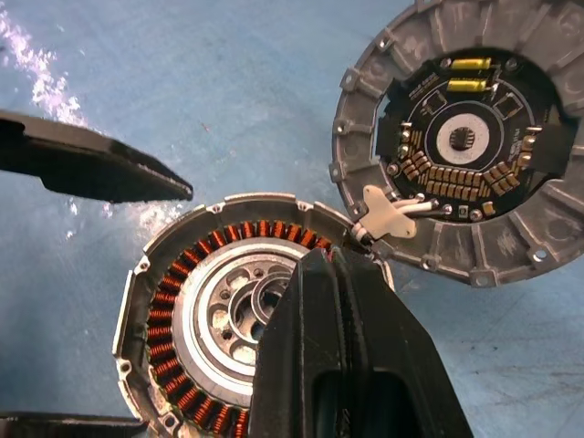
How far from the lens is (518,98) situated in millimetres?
107

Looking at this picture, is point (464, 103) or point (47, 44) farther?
point (47, 44)

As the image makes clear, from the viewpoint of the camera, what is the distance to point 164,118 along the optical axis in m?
0.22

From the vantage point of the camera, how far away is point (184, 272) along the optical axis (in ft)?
0.44

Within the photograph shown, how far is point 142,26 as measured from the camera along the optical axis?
0.28 metres

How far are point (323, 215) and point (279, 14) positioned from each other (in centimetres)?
22.3

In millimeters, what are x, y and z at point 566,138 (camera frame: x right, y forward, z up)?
(78, 100, 23)

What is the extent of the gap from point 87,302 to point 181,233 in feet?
0.20

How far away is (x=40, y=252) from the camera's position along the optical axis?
0.561ft

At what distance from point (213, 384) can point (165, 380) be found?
0.02 m

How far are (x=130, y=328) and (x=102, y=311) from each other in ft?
0.16

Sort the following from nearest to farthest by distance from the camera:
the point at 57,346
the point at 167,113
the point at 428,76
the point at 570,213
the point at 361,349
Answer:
the point at 361,349, the point at 570,213, the point at 428,76, the point at 57,346, the point at 167,113

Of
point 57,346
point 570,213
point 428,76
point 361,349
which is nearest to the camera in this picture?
point 361,349

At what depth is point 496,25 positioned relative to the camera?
0.10m

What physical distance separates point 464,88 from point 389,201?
0.04 meters

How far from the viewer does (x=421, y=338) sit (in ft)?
0.22

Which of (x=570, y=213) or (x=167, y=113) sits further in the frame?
(x=167, y=113)

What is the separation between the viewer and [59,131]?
0.12 m

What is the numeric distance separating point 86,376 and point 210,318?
6.5 cm

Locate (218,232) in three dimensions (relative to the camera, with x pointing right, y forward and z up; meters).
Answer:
(-0.027, 0.143, -0.005)

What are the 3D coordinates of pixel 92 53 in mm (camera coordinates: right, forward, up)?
(-140, 259, 120)

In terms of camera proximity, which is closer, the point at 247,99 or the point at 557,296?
the point at 557,296

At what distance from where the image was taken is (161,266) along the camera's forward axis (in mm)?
134
